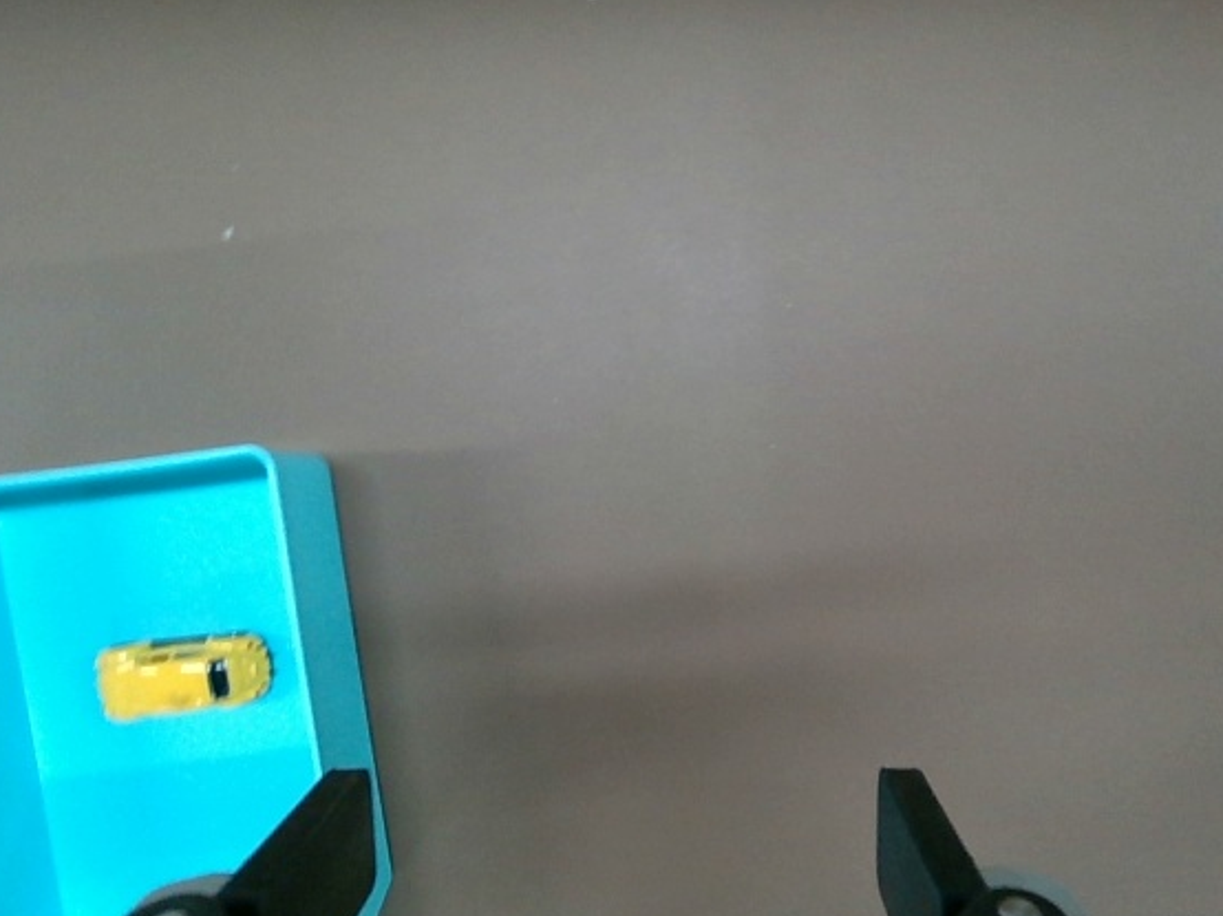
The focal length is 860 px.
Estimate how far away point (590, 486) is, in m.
0.567
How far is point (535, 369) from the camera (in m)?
0.559
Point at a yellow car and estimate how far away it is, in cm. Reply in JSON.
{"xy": [221, 669], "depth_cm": 53.7}
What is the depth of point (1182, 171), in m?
0.562
